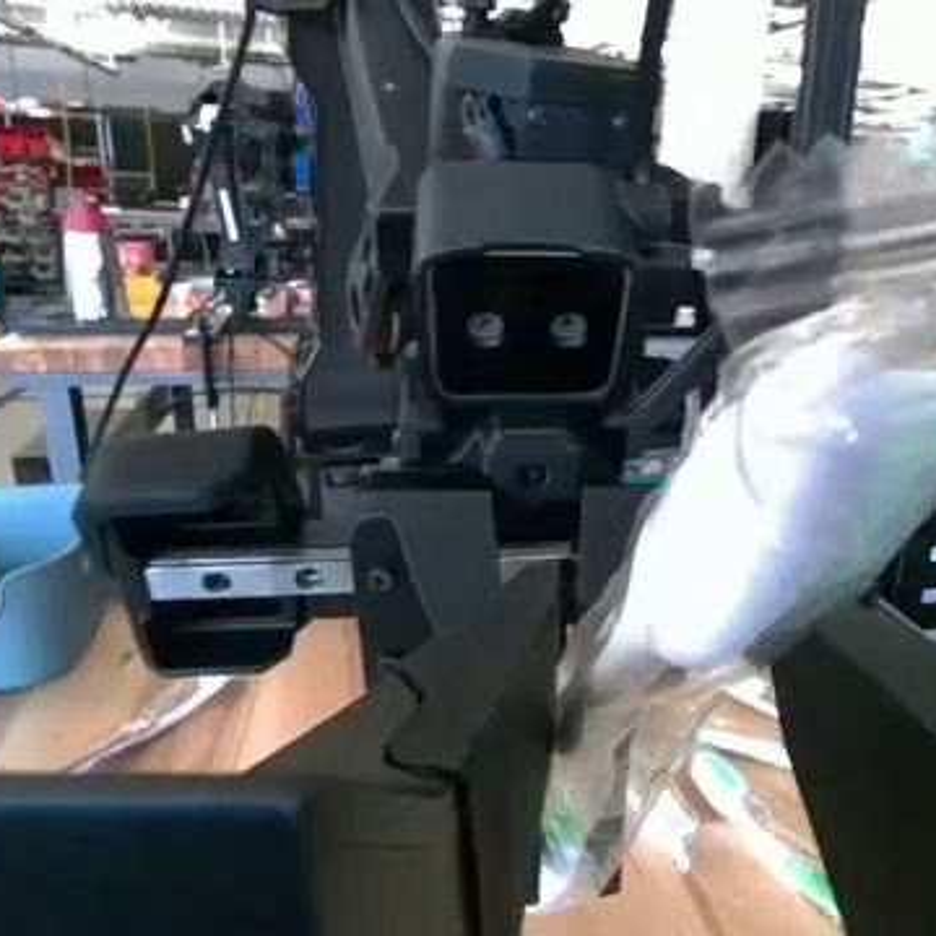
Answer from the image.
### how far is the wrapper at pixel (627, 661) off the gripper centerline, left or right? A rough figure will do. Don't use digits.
Left: six millimetres

